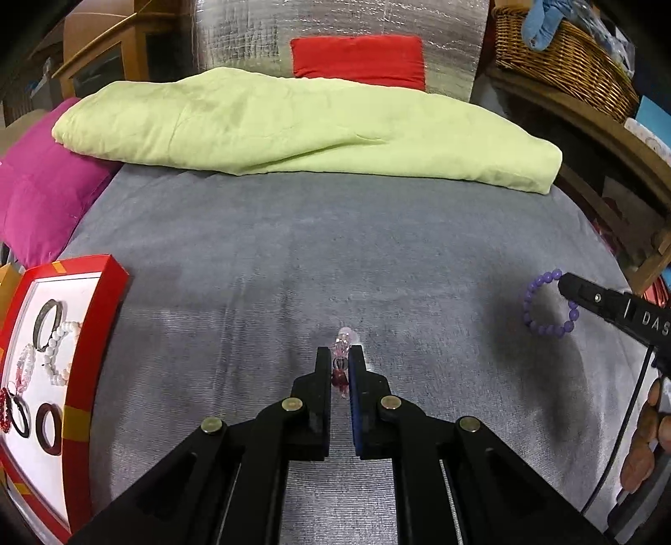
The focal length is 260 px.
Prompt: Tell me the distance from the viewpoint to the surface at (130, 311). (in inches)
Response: Around 6.8 inches.

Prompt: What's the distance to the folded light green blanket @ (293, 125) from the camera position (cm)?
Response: Somewhere near 27.8 centimeters.

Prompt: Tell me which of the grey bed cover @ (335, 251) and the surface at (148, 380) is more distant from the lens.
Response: The grey bed cover @ (335, 251) is further.

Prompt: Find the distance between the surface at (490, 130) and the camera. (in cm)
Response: 30.0 centimeters from the camera.

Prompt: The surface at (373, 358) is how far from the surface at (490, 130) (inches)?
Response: Roughly 15.7 inches.

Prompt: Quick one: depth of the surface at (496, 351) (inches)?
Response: Roughly 6.4 inches from the viewpoint.

